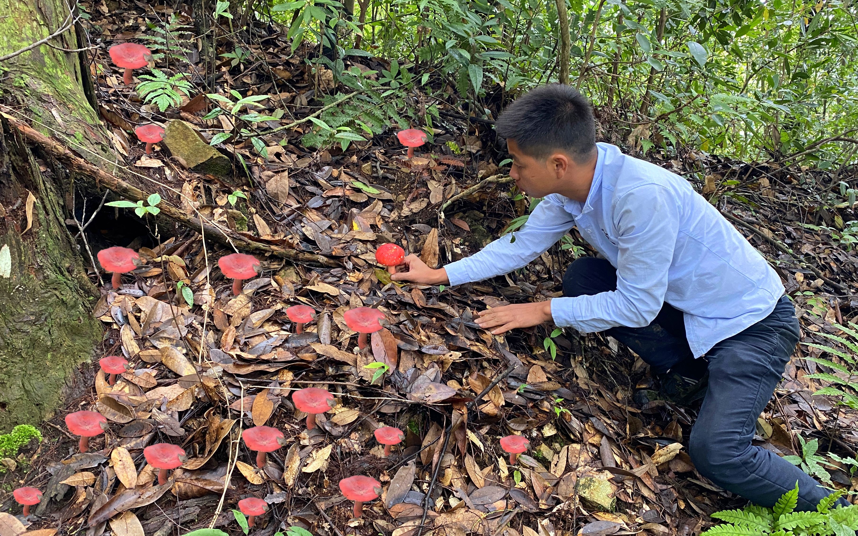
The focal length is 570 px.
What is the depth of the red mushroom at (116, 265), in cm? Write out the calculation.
Endpoints: (100, 250), (119, 287)
Physical size ≈ 22.4 cm
Size in pixels = √((119 - 100)² + (287 - 250)²) = 42 px
Depth = focal length · physical size / size in pixels = 570 · 22.4 / 42 = 304.0 cm
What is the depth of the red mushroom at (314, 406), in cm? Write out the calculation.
Endpoints: (294, 391), (314, 427)
Physical size ≈ 19.9 cm
Size in pixels = √((314 - 294)² + (427 - 391)²) = 41 px
Depth = focal length · physical size / size in pixels = 570 · 19.9 / 41 = 276.7 cm
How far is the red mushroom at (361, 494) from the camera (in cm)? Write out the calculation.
Endpoints: (341, 479), (360, 515)
Physical size ≈ 18.5 cm
Size in pixels = √((360 - 341)² + (515 - 479)²) = 41 px
Depth = focal length · physical size / size in pixels = 570 · 18.5 / 41 = 257.2 cm
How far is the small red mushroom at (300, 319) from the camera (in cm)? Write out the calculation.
Endpoints: (288, 307), (302, 332)
Physical size ≈ 16.2 cm
Size in pixels = √((302 - 288)² + (332 - 307)²) = 29 px
Depth = focal length · physical size / size in pixels = 570 · 16.2 / 29 = 318.4 cm
